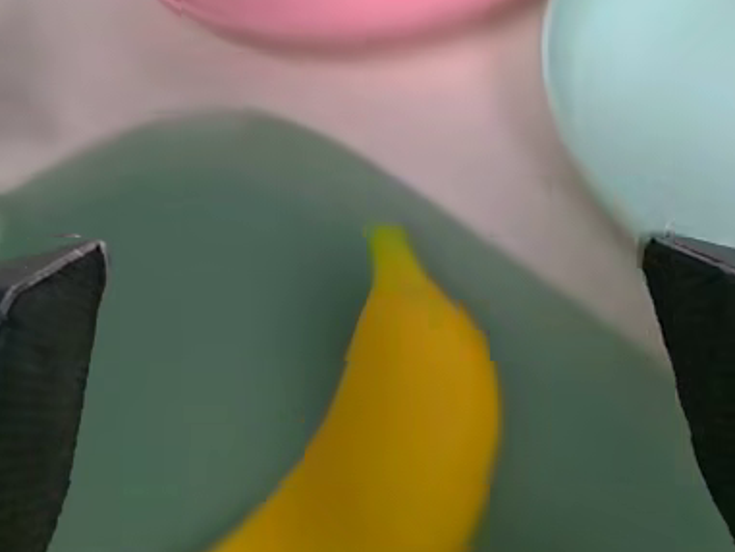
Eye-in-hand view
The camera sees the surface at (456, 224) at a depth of twenty centimetres.
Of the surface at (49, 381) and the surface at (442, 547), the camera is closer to the surface at (49, 381).
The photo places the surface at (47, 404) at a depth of eight centimetres.
